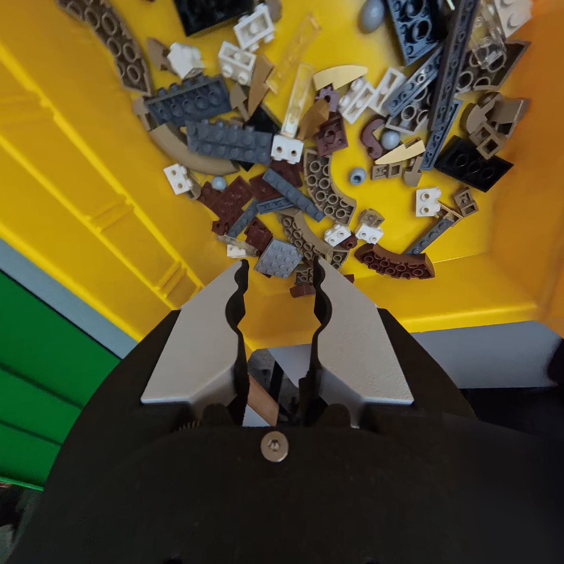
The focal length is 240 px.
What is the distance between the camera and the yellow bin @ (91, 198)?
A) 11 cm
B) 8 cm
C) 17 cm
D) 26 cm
A
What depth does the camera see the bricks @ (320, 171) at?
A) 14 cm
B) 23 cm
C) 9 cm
A
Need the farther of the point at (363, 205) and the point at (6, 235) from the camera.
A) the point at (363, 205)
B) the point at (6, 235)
A
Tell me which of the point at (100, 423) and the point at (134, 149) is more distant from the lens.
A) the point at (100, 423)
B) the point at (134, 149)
B
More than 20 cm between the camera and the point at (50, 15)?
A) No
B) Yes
A
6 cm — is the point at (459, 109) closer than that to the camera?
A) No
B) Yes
A
